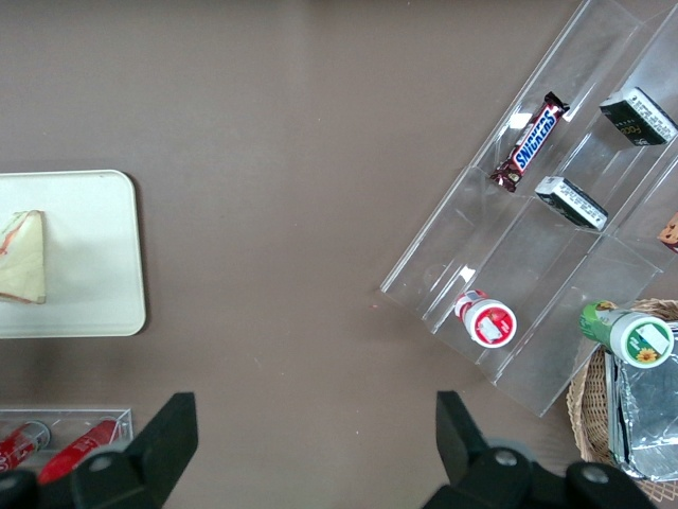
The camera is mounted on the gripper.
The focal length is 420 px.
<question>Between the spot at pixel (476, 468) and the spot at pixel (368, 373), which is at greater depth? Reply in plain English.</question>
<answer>The spot at pixel (368, 373) is more distant.</answer>
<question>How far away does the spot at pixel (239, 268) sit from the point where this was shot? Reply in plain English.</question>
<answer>About 63.5 cm from the camera.</answer>
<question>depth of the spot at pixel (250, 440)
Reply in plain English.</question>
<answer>It's 66.5 cm away.</answer>
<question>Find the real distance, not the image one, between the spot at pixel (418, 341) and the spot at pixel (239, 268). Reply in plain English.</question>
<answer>That's roughly 29.2 cm.</answer>
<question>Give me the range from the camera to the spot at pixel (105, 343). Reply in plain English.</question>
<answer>Its depth is about 66.0 cm.</answer>
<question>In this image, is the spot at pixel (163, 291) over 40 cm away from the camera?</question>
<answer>yep</answer>
